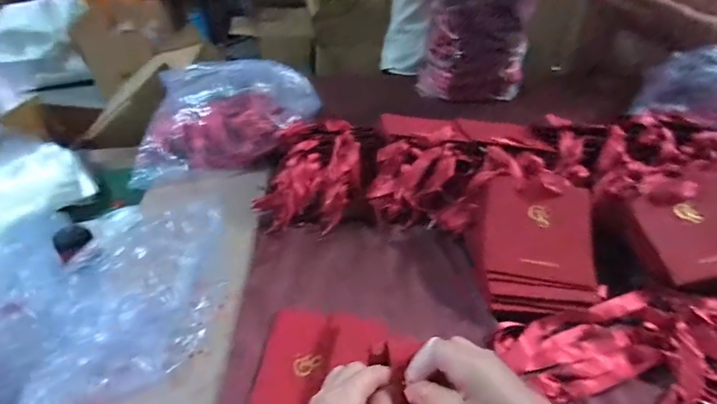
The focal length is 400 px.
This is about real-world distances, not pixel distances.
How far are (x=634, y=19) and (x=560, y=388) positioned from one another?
45.11 inches

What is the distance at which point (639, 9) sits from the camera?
1094 mm

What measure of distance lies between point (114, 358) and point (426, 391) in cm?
35.0

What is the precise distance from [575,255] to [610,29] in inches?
40.72

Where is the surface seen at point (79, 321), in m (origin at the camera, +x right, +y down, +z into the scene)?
(-0.317, 0.136, 0.451)

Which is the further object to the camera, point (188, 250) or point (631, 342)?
point (188, 250)

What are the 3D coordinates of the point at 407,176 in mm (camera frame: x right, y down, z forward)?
(80, -42, 643)

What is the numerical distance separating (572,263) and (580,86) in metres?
1.19

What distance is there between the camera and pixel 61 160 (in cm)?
105.1

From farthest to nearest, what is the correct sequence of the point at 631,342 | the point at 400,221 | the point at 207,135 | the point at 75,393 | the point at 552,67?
the point at 552,67 > the point at 207,135 > the point at 400,221 > the point at 631,342 > the point at 75,393

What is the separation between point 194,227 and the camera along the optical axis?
62.4 cm

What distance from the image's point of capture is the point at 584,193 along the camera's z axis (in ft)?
1.82

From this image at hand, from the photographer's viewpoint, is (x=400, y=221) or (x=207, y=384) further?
(x=400, y=221)

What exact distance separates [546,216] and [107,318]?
570mm

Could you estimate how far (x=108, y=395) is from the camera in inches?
16.83

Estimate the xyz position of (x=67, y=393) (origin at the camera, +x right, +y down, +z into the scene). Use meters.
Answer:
(-0.319, 0.209, 0.433)

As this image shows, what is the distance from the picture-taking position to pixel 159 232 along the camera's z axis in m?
0.62

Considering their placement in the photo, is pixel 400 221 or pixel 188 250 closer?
pixel 188 250

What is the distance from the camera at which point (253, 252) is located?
0.58m

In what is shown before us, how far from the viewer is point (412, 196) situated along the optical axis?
0.65 metres

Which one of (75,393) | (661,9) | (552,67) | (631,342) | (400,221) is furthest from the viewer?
(552,67)

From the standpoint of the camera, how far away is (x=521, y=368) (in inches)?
18.01

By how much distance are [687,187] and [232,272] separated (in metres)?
0.65
